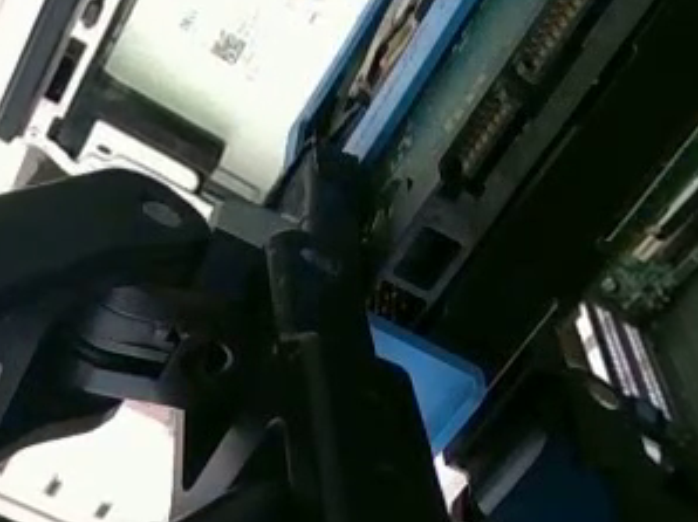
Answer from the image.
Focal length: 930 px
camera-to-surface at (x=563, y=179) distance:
12.3 cm.
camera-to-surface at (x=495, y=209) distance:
12.6 cm.
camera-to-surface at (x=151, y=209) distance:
11.2 cm.
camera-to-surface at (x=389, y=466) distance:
8.6 cm.
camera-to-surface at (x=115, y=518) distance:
68.8 cm.
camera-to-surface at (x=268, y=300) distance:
11.5 cm.
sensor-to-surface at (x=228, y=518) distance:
8.1 cm.
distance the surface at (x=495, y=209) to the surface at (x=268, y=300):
3.4 cm.
